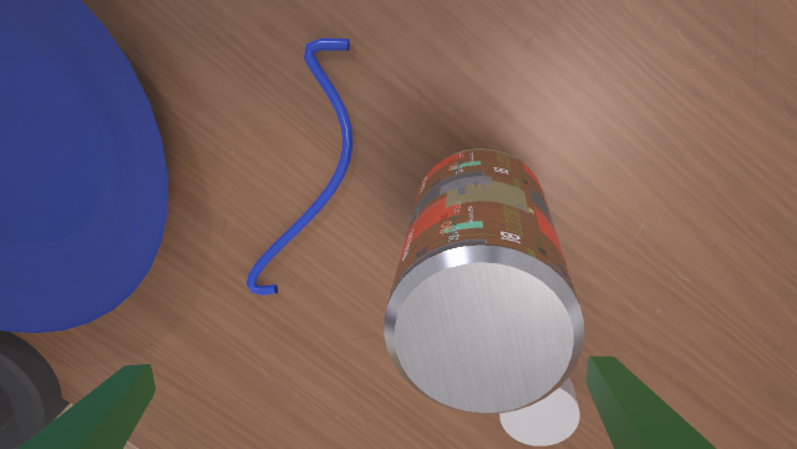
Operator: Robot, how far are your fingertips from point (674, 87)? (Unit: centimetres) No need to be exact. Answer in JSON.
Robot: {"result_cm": 21}
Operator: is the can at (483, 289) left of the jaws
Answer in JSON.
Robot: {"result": false}
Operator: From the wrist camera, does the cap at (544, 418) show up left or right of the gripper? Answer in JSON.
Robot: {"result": "right"}
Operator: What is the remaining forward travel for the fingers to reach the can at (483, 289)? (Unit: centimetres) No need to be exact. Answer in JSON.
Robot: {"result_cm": 5}
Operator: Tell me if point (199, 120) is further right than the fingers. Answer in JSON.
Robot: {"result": false}
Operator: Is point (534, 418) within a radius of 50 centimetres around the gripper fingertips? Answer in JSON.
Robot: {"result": true}
